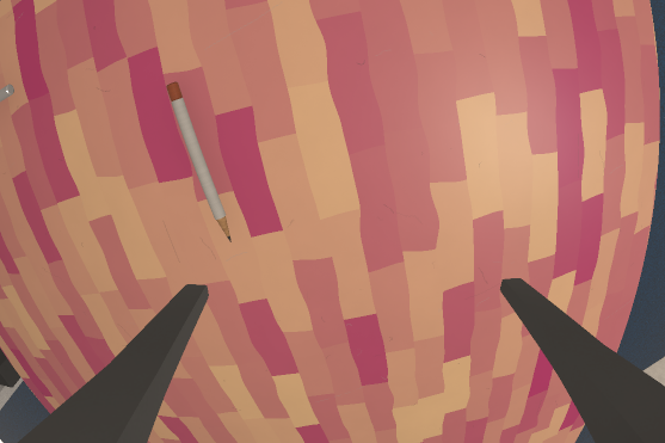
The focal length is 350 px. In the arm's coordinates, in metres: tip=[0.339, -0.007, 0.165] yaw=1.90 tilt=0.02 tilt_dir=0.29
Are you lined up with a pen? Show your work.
Pen: pixel (197, 155)
Where the gripper would land: (337, 155)
Gap right in the image ≈ -0.100 m
Gap up in the image ≈ 0.002 m
Image right, in the arm's axes = (cos(yaw), sin(yaw)) = (cos(1.90), sin(1.90)) = (-0.323, 0.946)
Image up, in the arm's axes = (-sin(yaw), cos(yaw)) = (-0.946, -0.323)
Move = gap right * image right + gap up * image up = -0.100 * (-0.323, 0.946) + 0.002 * (-0.946, -0.323) = (0.030, -0.095) m
New position = tip + move = (0.339, -0.007) + (0.030, -0.095) = (0.369, -0.102) m
Length of the move = sqrt(0.030^2 + (-0.095)^2) = 0.100 m
Lined up (within 0.02 m)? 0.100 >= 0.02, so no
